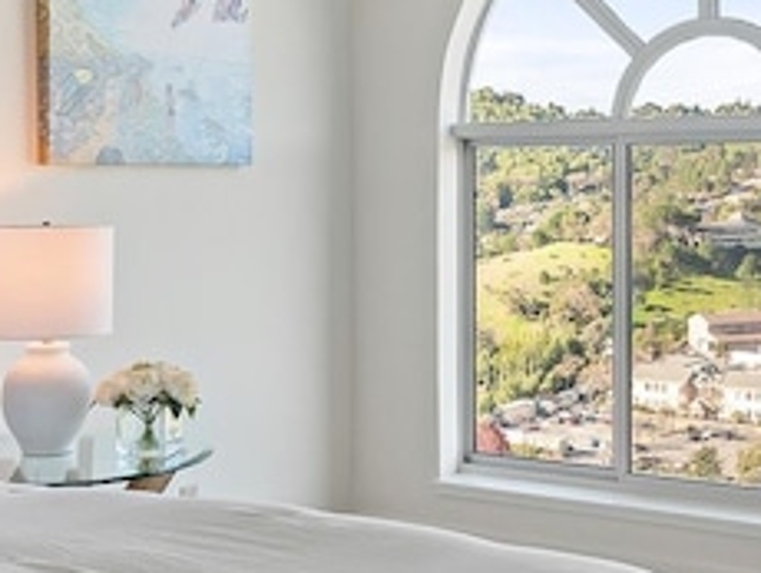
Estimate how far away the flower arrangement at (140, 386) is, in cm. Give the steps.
Endpoints: (94, 395), (200, 397)
Actual size ≈ 26.1 cm
Size in the image = √((200 - 94)² + (397 - 395)²) = 106 px
Focal length ≈ 1280 px
Depth = focal length × actual size / size in the image = 1280 × 26.1 / 106 = 315.2 cm
